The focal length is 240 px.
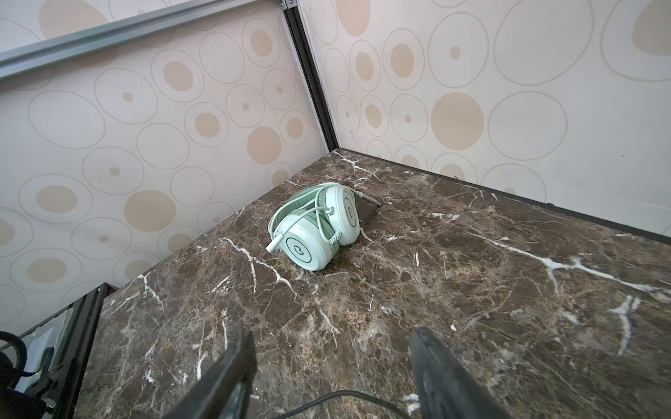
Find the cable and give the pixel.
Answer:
[355, 395]

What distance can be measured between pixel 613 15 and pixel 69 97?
33.54 inches

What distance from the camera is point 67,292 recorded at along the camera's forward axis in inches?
21.84

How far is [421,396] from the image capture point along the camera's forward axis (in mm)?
86

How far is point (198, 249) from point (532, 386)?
2.066 ft

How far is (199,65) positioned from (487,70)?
61.2cm

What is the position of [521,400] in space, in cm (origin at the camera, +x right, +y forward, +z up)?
(17.0, 21.4, -16.6)

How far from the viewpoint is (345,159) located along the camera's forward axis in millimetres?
695

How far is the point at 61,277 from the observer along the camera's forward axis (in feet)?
1.771

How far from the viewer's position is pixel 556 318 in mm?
252

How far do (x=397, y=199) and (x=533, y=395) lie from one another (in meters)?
0.326

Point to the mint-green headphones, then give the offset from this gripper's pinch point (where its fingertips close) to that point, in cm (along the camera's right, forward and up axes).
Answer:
(319, 229), offset (-2.3, 25.7, 1.9)

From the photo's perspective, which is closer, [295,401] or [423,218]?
[295,401]

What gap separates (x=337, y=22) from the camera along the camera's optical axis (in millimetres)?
550

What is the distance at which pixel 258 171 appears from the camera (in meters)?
0.729

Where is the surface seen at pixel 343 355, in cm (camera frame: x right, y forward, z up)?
(1.1, 29.0, -17.2)

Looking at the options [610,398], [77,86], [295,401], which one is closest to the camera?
[610,398]

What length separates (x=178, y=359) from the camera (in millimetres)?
358
